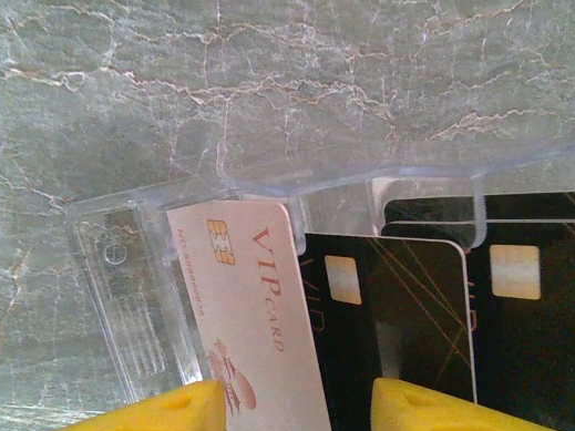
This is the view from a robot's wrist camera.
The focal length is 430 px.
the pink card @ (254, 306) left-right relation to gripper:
left
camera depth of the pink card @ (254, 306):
11 cm
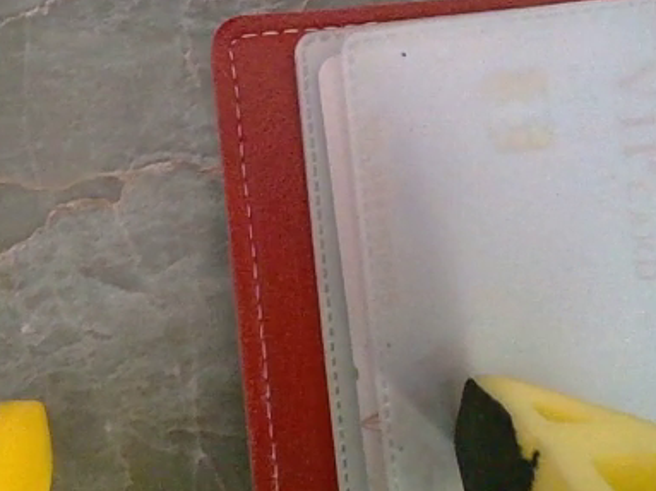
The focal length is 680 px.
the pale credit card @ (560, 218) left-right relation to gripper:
right
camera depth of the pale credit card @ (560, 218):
10 cm
